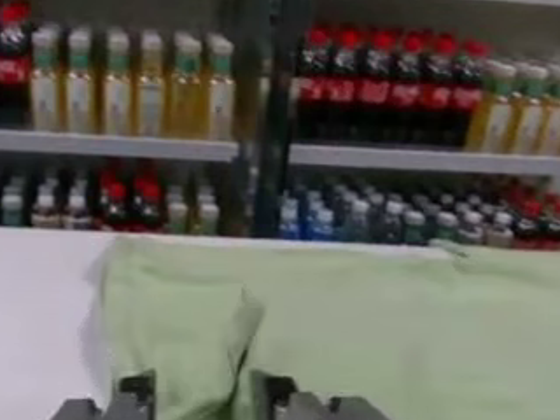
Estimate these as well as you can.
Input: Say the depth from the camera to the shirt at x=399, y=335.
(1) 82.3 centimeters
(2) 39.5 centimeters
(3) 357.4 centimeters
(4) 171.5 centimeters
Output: 2
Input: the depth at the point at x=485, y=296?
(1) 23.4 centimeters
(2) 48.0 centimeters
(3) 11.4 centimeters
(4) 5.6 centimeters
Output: 2
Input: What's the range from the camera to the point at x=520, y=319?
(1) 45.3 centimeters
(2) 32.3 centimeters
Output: 1
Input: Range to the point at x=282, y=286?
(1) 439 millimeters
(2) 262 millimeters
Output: 1
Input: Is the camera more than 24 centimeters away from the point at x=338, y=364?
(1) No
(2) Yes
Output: 2
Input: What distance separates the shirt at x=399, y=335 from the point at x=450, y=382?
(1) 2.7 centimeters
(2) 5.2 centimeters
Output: 2
